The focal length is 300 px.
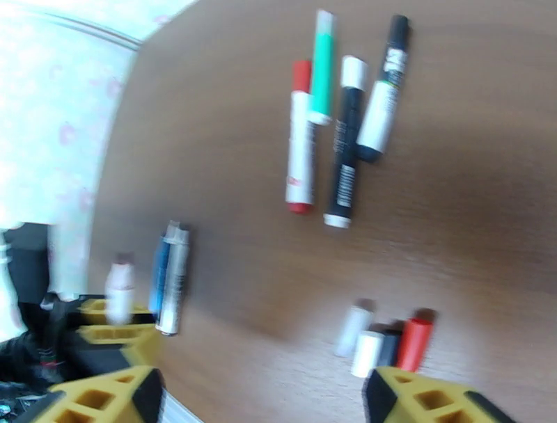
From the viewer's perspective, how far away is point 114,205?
508mm

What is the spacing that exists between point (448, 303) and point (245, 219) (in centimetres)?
19.5

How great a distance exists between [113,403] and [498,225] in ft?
0.707

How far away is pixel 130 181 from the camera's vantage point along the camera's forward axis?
0.468 m

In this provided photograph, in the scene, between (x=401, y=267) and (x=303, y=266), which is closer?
(x=401, y=267)

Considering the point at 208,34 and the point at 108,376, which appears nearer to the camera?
the point at 108,376

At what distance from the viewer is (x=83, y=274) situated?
2.142ft

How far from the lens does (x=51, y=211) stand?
1.864 ft

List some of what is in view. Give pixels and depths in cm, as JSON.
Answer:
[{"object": "pen caps", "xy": [383, 339], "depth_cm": 17.8}]

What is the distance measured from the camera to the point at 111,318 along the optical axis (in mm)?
194

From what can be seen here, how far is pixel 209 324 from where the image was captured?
30.2cm

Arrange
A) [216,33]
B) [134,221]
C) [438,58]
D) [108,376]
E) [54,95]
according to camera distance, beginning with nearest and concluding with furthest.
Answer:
[108,376] → [438,58] → [216,33] → [134,221] → [54,95]

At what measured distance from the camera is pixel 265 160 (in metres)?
0.273

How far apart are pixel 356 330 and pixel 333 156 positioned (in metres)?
0.135

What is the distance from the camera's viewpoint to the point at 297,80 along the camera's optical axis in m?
0.240

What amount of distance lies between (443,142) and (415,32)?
0.365ft

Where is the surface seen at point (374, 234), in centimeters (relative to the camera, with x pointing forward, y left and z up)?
(20.2, -7.4, 0.0)

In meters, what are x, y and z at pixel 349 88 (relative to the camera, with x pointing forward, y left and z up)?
(0.208, -0.063, 0.116)
